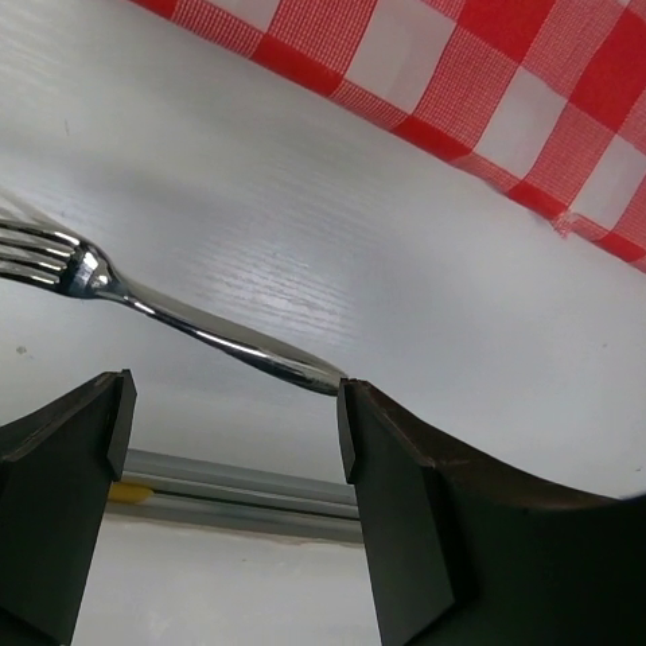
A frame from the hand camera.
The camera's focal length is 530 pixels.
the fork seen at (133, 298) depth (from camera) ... 221 mm.
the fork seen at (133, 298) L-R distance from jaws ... Left by 44 mm.
